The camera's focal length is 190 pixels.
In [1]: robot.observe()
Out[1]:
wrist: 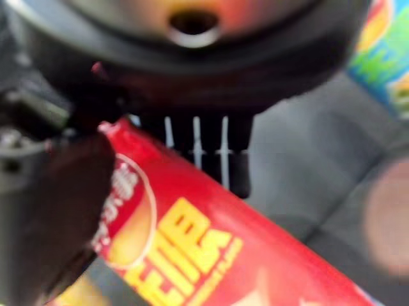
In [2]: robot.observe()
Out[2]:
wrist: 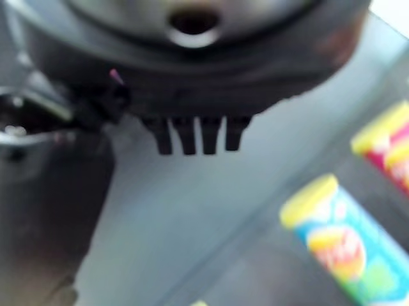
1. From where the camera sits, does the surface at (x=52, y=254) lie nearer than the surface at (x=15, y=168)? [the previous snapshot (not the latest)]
No
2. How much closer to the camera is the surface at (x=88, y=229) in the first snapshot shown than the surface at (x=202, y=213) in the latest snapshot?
21.5 centimeters
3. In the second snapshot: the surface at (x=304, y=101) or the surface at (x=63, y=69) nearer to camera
The surface at (x=63, y=69)
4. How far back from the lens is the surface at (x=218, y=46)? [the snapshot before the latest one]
Around 4.8 centimeters
